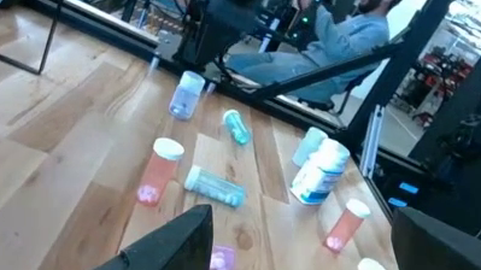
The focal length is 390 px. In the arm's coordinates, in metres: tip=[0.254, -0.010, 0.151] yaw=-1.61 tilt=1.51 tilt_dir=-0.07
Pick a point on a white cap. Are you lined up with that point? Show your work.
White cap: pixel (169, 148)
Going straight down, the gripper lands: below the image
Gap right in the image ≈ -0.062 m
Gap up in the image ≈ 0.226 m
Image right, in the arm's axes = (cos(yaw), sin(yaw)) = (cos(-1.61), sin(-1.61)) = (-0.039, -0.999)
Image up, in the arm's axes = (-sin(yaw), cos(yaw)) = (0.999, -0.039)
Move = gap right * image right + gap up * image up = -0.062 * (-0.039, -0.999) + 0.226 * (0.999, -0.039) = (0.228, 0.053) m
Goal = tip + move = (0.254, -0.010) + (0.228, 0.053) = (0.482, 0.043) m
Length of the move = sqrt(0.228^2 + 0.053^2) = 0.234 m
Lined up (within 0.02 m)? 0.234 >= 0.02, so no
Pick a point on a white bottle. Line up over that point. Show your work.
White bottle: pixel (316, 178)
Going straight down, the gripper lands: below the image
Gap right in the image ≈ 0.113 m
Gap up in the image ≈ 0.360 m
Image right, in the arm's axes = (cos(yaw), sin(yaw)) = (cos(-1.61), sin(-1.61)) = (-0.039, -0.999)
Image up, in the arm's axes = (-sin(yaw), cos(yaw)) = (0.999, -0.039)
Move = gap right * image right + gap up * image up = 0.113 * (-0.039, -0.999) + 0.360 * (0.999, -0.039) = (0.355, -0.127) m
Goal = tip + move = (0.254, -0.010) + (0.355, -0.127) = (0.609, -0.137) m
Length of the move = sqrt(0.355^2 + (-0.127)^2) = 0.377 m
Lined up to begin with (within 0.02 m)? 0.377 >= 0.02, so no
